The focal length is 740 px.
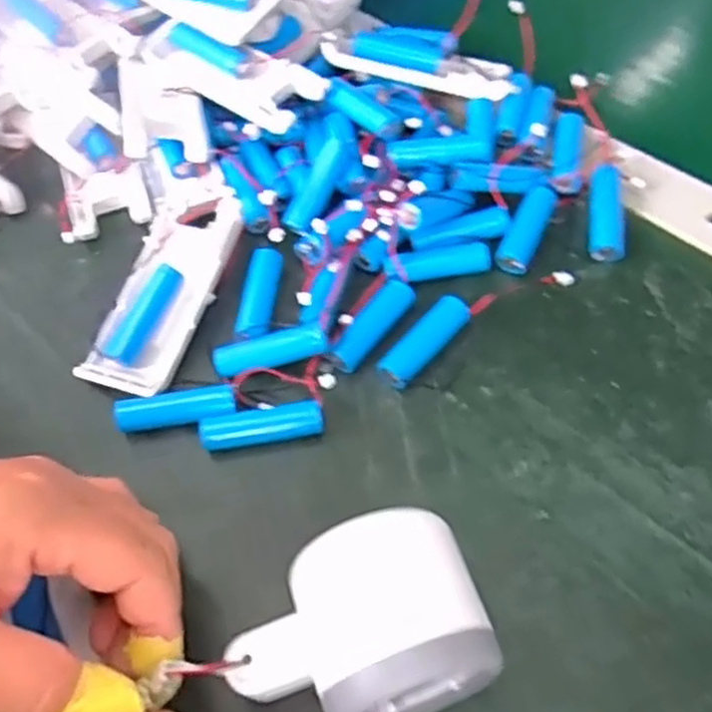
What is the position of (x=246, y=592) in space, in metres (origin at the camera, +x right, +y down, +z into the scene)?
(-0.041, 0.090, 0.287)

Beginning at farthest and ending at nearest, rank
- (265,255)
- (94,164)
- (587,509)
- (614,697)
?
(94,164) → (265,255) → (587,509) → (614,697)

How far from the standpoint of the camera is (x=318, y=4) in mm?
432

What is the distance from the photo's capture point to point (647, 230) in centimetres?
37.4

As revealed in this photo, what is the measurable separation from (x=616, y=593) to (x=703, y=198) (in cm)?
21.5

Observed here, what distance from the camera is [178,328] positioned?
1.139 ft

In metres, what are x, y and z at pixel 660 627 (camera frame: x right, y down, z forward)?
(0.112, 0.099, 0.275)

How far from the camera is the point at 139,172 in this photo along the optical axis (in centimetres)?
40.7

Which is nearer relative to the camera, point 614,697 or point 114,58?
point 614,697

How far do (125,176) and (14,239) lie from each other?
66 millimetres

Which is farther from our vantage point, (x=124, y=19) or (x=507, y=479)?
(x=124, y=19)

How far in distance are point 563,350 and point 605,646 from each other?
0.424 ft

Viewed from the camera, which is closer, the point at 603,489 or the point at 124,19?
the point at 603,489

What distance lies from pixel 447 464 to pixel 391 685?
4.36 inches

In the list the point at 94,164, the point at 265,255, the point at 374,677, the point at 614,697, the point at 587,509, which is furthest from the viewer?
the point at 94,164

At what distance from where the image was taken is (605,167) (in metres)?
0.38

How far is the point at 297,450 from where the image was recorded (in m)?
0.32

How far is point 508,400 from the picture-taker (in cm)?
32.8

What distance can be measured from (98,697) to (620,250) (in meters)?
0.29

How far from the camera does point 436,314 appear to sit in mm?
343

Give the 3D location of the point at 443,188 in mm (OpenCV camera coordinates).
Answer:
(45, -85, 375)

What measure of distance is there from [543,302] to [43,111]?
0.28m

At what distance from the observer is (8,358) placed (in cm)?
35.2
